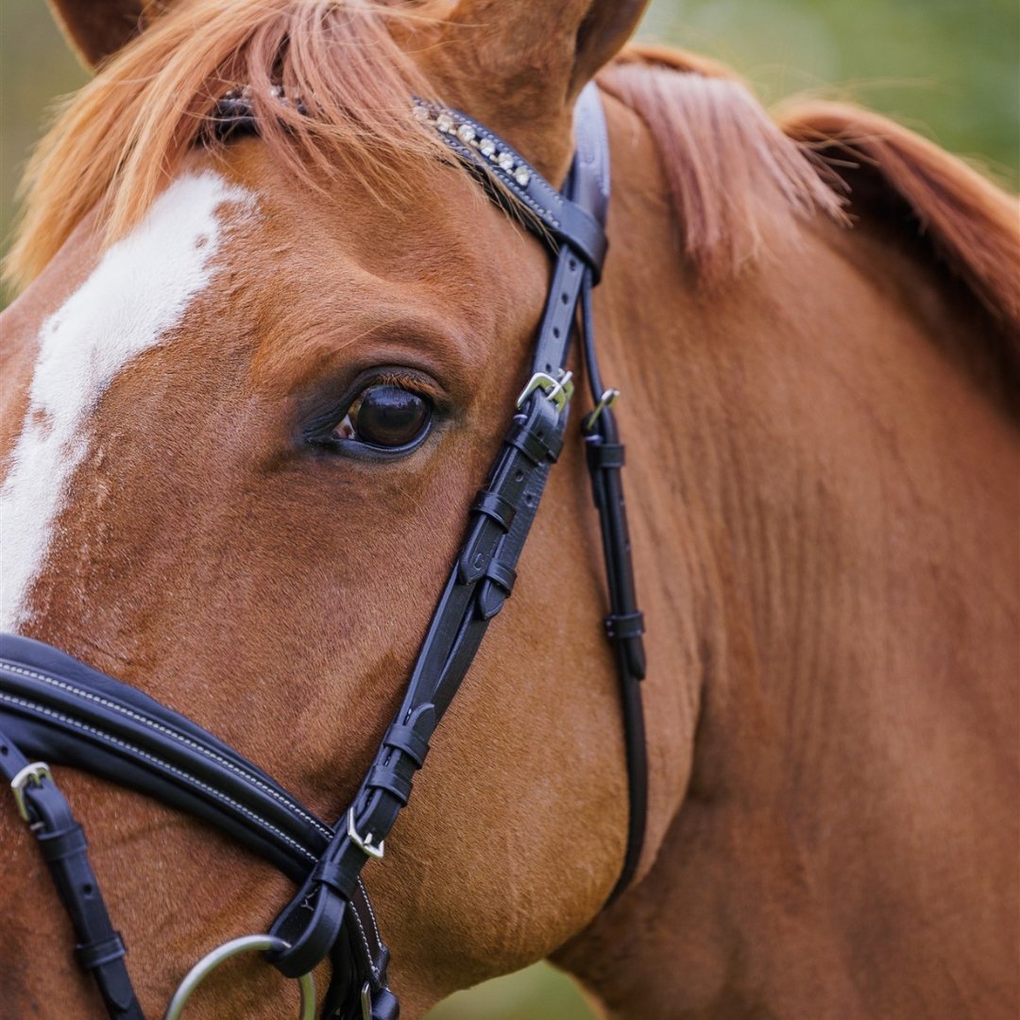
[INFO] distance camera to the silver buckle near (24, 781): 0.633 m
